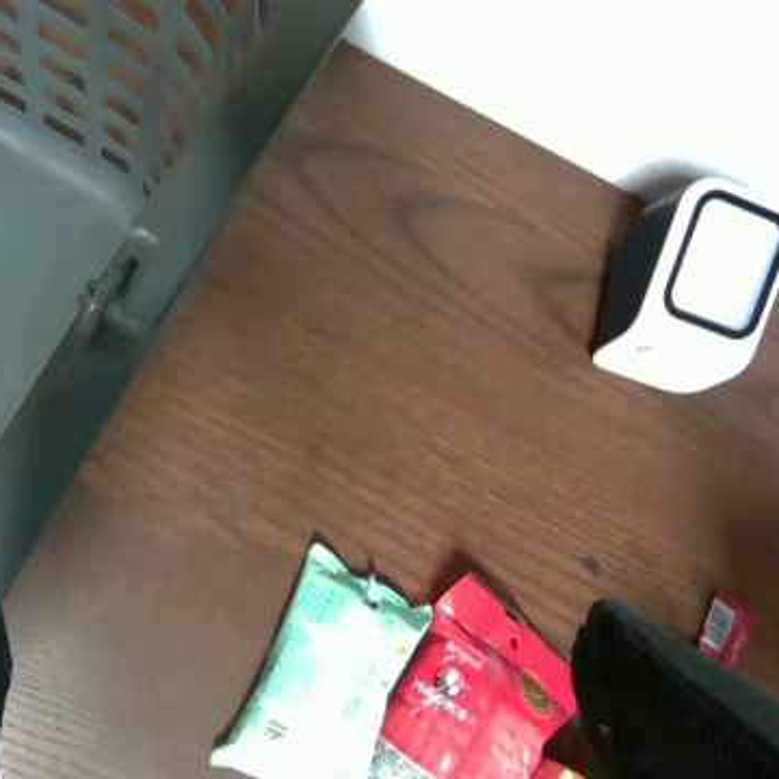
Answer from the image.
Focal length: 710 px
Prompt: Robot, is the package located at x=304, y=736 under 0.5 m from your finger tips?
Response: yep

